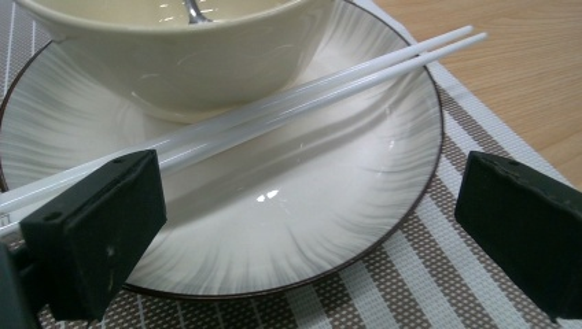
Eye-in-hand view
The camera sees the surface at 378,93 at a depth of 6.1 inches.
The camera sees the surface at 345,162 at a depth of 5.4 inches.
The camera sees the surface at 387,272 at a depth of 4.7 inches.
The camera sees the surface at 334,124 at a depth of 5.9 inches.
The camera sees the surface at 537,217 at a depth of 2.5 inches.
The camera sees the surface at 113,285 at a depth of 2.5 inches.
